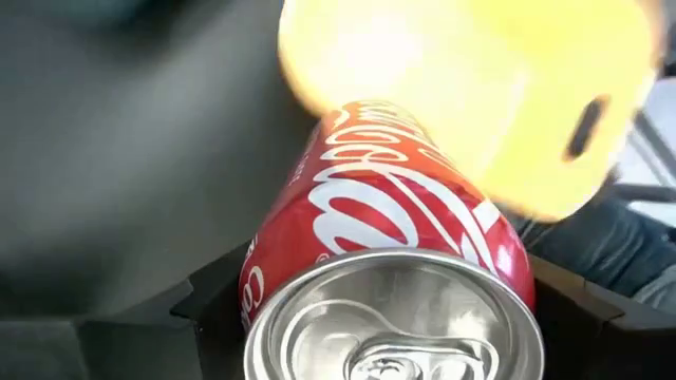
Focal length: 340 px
depth from camera for the point at (182, 139)
Give it in metres. Use a full sentence.
=> The camera's distance to the point at (182, 139) comes out to 0.295 m.
Find the distance between the point at (396, 99) and the red can @ (391, 221). Give it in metres. Use a full sentence. Not visible? Then just say "NOT_FOUND".
=> The distance separating the point at (396, 99) and the red can @ (391, 221) is roughly 0.283 m.
